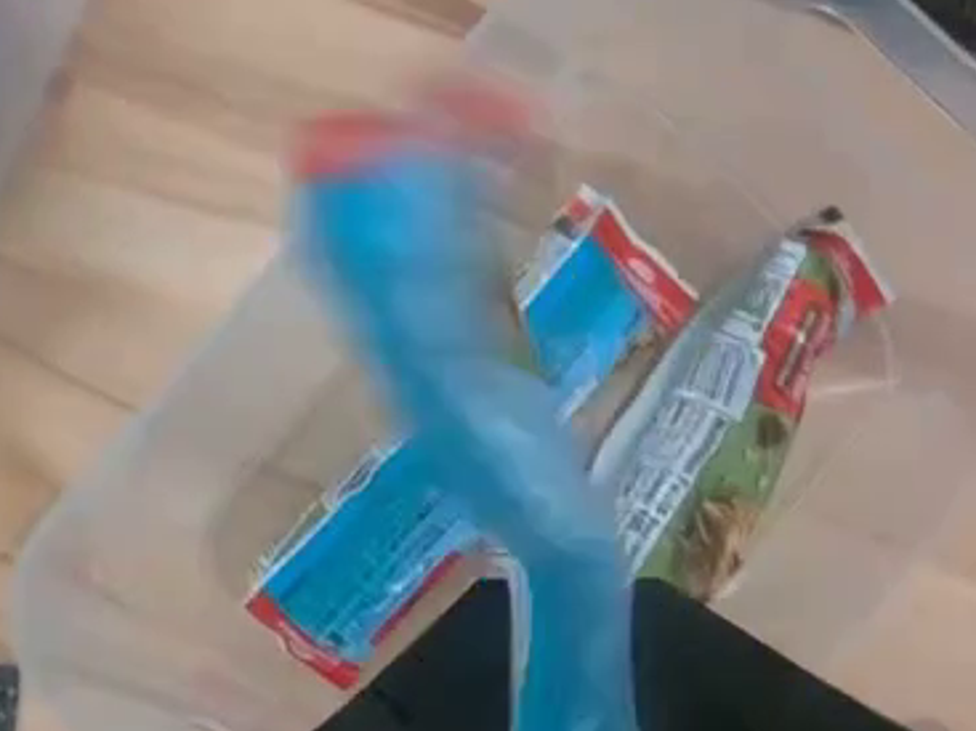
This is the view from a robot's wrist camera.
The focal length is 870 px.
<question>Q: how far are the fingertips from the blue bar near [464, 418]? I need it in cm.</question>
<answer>8.4</answer>
